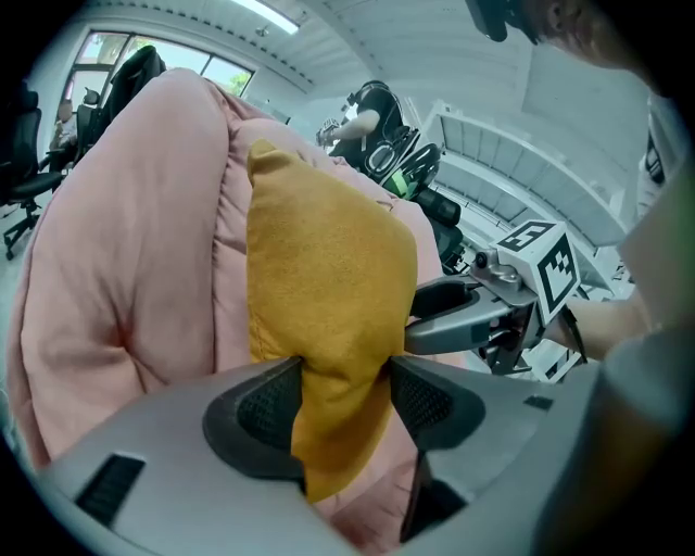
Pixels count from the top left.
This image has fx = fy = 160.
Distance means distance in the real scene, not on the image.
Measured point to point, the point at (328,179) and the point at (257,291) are 0.075 metres apart.
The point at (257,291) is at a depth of 0.086 metres.
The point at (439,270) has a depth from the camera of 0.375 metres.
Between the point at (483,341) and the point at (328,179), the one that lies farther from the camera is the point at (483,341).
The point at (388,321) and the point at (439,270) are 0.347 metres apart.
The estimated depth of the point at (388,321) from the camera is 0.097 metres.
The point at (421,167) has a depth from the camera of 0.689 metres.
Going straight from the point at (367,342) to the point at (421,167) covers 0.916 metres.
